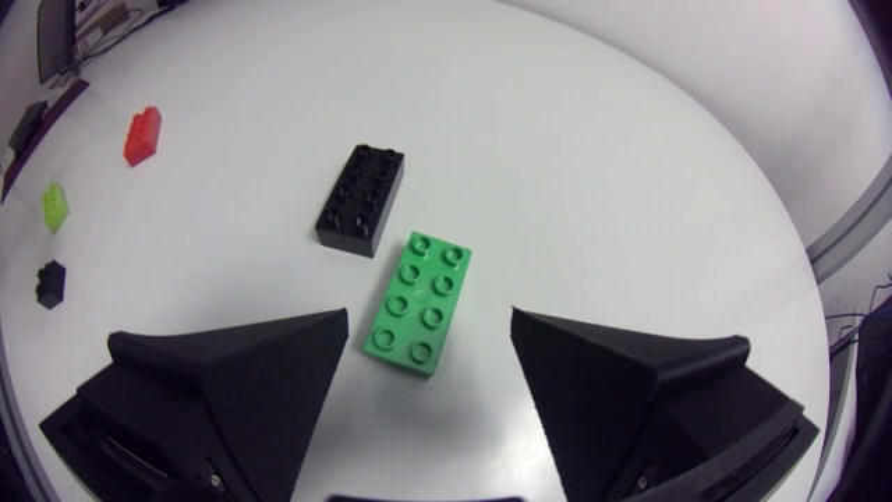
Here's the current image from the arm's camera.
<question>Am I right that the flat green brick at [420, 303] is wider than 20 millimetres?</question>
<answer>Yes</answer>
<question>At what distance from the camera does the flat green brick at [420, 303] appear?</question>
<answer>13.7 centimetres</answer>
